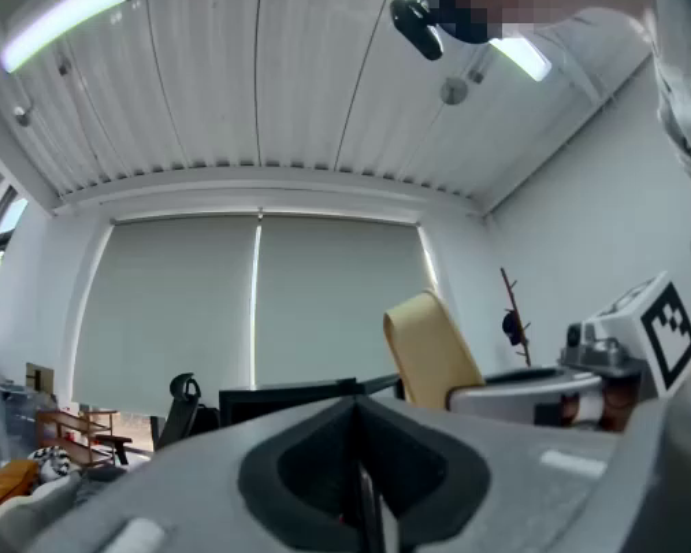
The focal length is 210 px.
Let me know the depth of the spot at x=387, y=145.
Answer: 198.3 centimeters
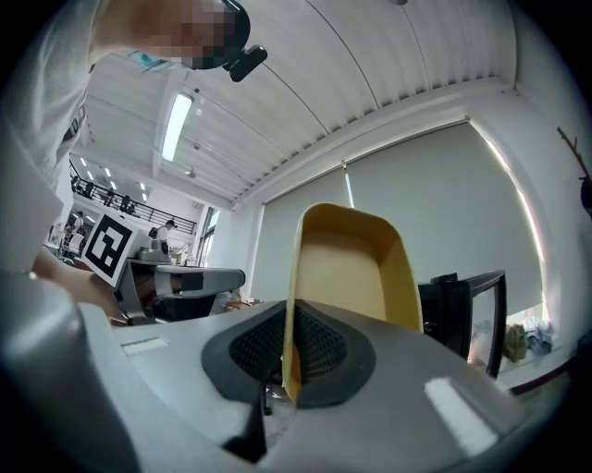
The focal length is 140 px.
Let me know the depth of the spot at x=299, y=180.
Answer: 238.9 centimeters
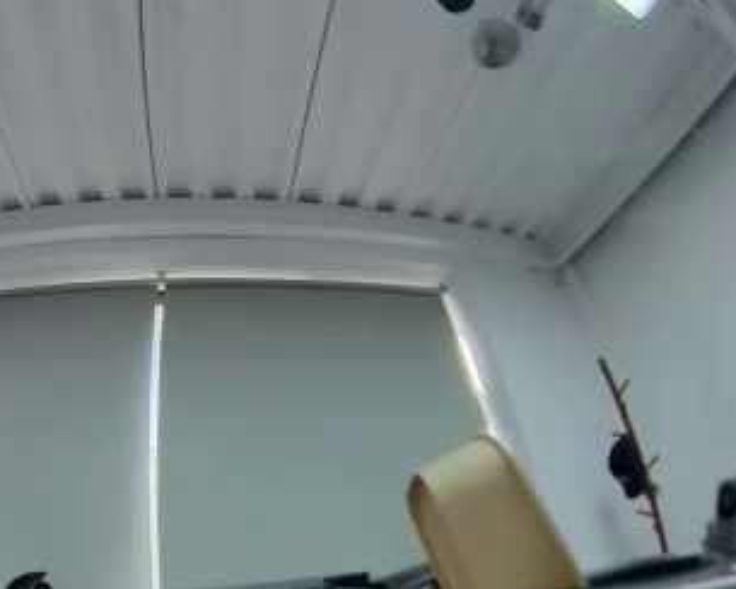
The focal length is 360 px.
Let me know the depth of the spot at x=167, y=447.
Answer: 143.2 centimeters
